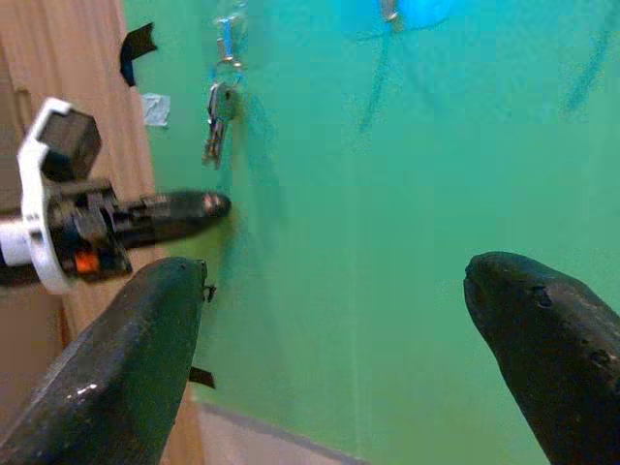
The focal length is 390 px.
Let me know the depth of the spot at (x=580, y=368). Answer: About 6.4 centimeters
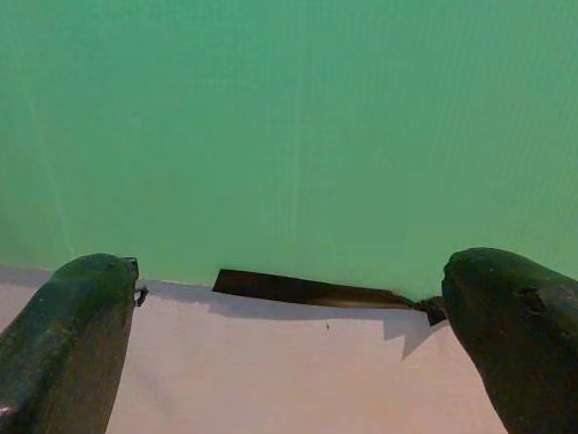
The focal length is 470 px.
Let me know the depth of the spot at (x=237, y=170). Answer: About 20.7 centimeters
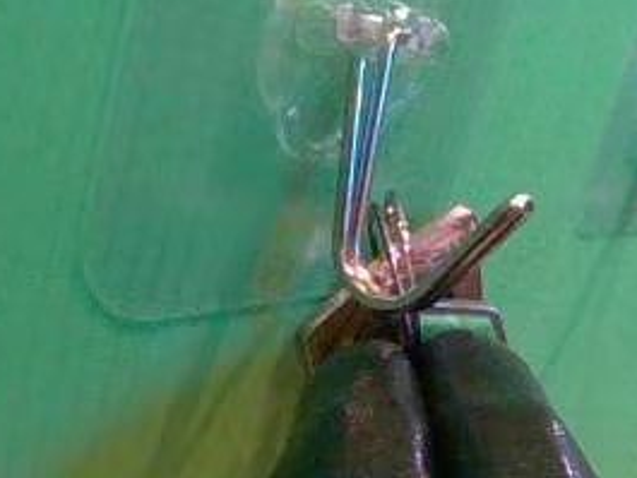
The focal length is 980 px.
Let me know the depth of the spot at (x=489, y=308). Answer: About 11.0 centimeters
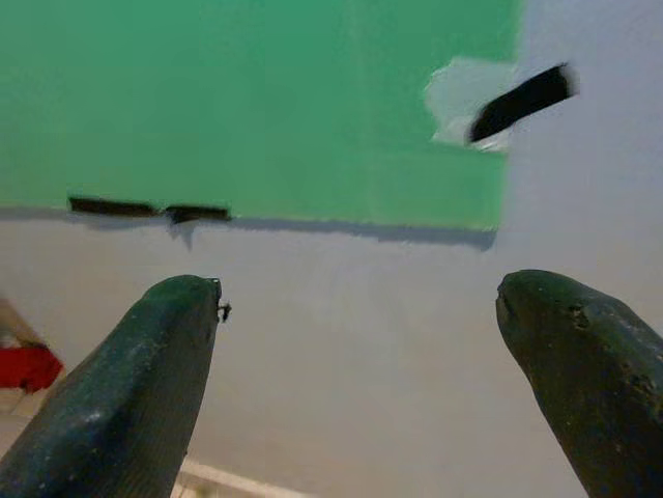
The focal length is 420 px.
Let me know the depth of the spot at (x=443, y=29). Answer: About 19.7 centimeters
